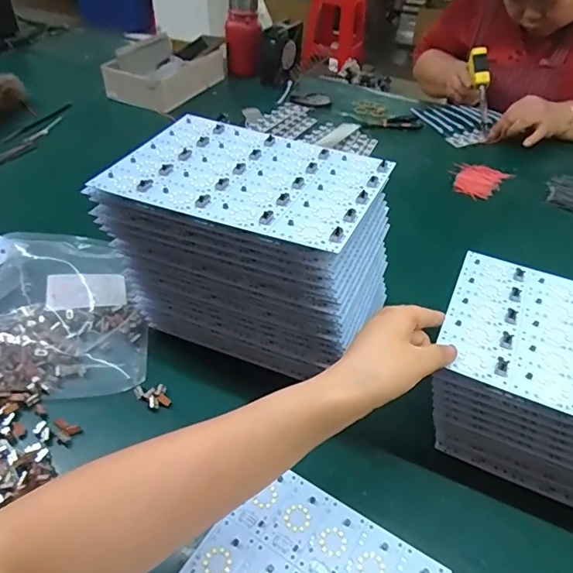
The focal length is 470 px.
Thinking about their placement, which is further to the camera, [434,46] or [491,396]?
[434,46]

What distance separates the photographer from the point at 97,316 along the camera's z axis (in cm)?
53.5

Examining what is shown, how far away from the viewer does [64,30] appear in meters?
1.294

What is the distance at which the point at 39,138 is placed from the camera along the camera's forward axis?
85.5cm

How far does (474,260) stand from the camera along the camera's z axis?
469mm

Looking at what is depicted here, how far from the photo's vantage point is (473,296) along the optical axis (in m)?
0.430

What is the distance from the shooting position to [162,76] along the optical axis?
0.917 metres

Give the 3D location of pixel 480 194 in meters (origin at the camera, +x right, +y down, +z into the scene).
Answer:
(0.315, -0.149, 0.770)

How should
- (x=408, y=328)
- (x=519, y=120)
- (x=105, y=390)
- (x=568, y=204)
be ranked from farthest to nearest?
1. (x=519, y=120)
2. (x=568, y=204)
3. (x=105, y=390)
4. (x=408, y=328)

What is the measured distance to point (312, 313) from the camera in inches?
16.46

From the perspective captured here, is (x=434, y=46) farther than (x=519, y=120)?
Yes

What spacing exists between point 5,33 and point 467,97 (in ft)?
3.863

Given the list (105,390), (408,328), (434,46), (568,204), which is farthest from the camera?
(434,46)

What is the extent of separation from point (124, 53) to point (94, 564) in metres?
0.966

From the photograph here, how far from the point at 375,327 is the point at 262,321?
0.474 ft

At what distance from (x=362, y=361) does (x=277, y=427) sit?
7.4cm

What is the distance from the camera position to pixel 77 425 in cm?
44.6

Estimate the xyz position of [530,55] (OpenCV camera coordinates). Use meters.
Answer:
(0.501, -0.475, 0.975)

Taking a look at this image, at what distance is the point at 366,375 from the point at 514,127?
28.90 inches

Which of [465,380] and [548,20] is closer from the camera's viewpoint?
[465,380]

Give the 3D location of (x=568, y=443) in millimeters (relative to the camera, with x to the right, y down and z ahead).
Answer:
(216, 120, 363)

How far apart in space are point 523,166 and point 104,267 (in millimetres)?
747

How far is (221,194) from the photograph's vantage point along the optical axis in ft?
1.339
